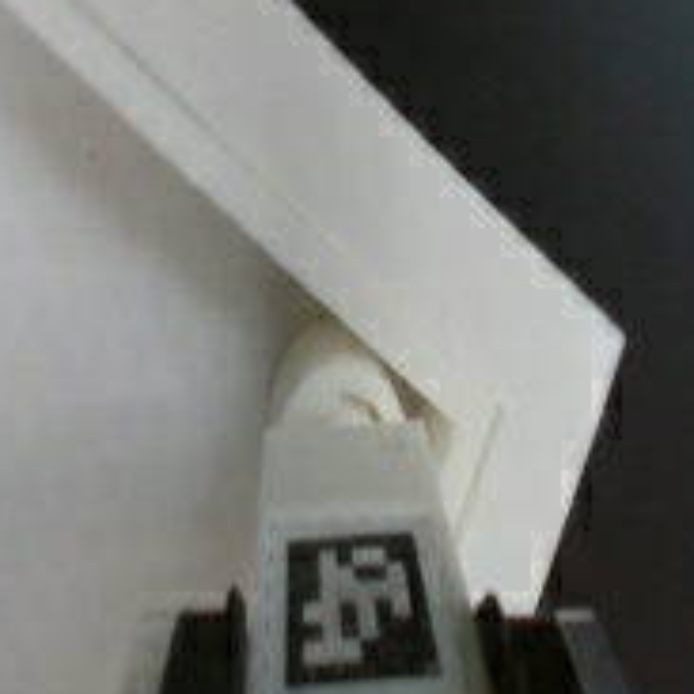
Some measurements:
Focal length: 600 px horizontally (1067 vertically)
Q: i need the depth for the spot at pixel column 510, row 570
Answer in centimetres.
A: 13.5 cm
Q: Which object, the spot at pixel column 70, row 28 or the spot at pixel column 119, row 123, has more distance to the camera?
A: the spot at pixel column 119, row 123
Q: Let me know the depth of the spot at pixel column 464, row 483. Answer in centimetres.
A: 13.2 cm
Q: Based on this photo, what's the distance between the spot at pixel column 119, row 214 and the spot at pixel column 510, row 570, in centimetres?
A: 10.3 cm
